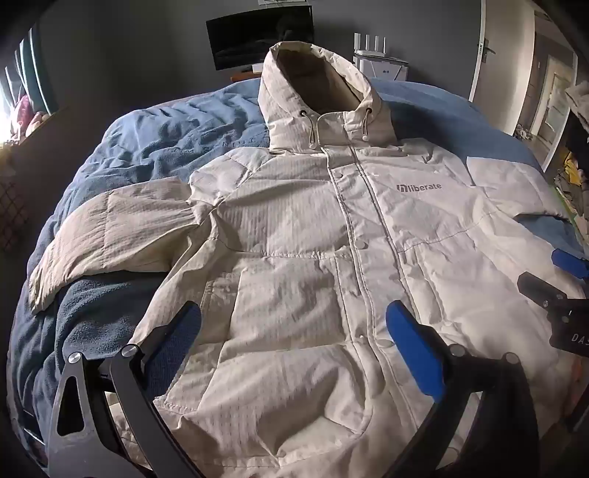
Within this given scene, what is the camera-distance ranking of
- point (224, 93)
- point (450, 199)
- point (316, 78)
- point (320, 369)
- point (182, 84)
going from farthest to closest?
1. point (182, 84)
2. point (224, 93)
3. point (316, 78)
4. point (450, 199)
5. point (320, 369)

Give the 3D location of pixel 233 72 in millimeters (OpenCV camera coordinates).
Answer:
(-451, -1252, 1297)

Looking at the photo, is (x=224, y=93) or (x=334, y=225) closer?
(x=334, y=225)

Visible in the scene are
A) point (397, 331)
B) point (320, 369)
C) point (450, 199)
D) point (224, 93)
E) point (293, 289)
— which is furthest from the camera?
point (224, 93)

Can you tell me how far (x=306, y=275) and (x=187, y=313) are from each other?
0.543 feet

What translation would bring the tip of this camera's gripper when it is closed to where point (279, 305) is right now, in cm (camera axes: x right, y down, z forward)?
(-1.4, 2.8, 8.6)

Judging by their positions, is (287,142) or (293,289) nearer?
(293,289)

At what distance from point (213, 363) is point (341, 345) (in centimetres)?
11.7

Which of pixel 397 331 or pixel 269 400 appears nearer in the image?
pixel 397 331

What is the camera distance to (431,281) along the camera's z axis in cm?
23.3

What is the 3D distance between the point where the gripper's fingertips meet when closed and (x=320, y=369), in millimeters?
63

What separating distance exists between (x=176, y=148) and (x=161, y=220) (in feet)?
0.931

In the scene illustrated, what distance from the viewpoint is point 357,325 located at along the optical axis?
20.9 centimetres

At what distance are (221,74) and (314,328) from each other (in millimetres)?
1828

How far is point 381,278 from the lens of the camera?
248mm

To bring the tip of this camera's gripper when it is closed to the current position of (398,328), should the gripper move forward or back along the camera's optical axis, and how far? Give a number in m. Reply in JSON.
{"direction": "back", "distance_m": 0.037}

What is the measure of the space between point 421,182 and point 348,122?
0.172m

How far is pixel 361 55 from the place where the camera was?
1.119m

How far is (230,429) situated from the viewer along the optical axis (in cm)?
9.8

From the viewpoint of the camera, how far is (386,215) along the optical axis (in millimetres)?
309

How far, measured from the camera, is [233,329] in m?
0.199

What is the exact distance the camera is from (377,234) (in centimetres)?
29.2

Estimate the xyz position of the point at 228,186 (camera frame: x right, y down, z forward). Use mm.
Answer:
(-105, -89, 347)

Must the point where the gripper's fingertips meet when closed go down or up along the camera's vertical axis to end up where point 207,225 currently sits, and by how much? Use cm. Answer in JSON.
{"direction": "up", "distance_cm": 5.7}

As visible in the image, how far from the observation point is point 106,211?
0.272 meters

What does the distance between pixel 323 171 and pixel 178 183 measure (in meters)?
0.261

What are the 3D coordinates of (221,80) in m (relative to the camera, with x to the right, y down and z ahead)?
(-0.554, -1.233, 1.347)
